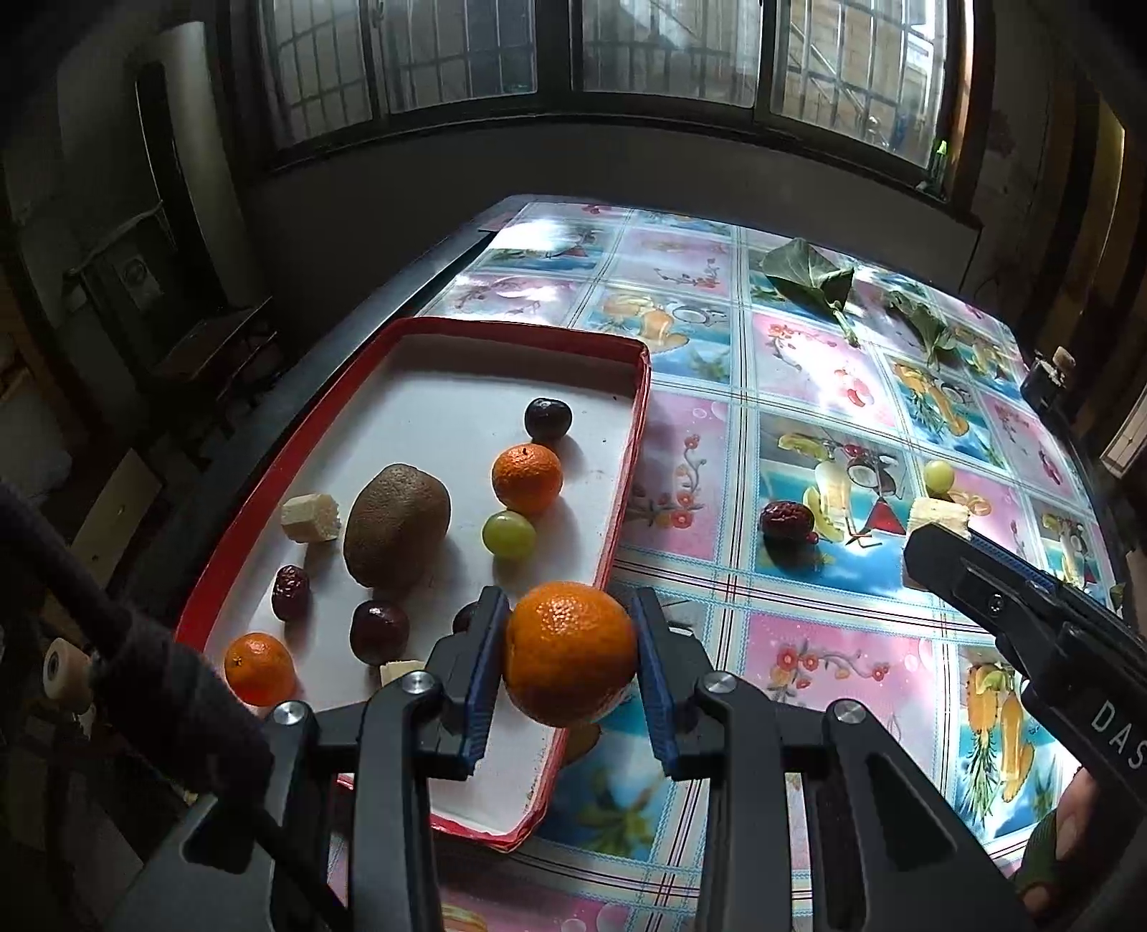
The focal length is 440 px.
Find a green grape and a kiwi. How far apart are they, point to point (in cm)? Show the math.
Green grape: at (507, 535), depth: about 20.0 cm
Kiwi: at (400, 519), depth: about 18.4 cm
Offset across the image: about 4.7 cm
Depth offset = 20.0 - 18.4 = 1.6 cm
Distance = sqrt(offset across the image^2 + depth offset^2) = sqrt(4.7^2 + 1.6^2) = 5.0 cm
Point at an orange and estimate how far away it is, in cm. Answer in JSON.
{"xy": [571, 642], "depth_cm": 9.3}
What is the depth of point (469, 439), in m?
0.264
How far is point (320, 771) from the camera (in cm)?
6.0
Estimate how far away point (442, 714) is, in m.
0.074
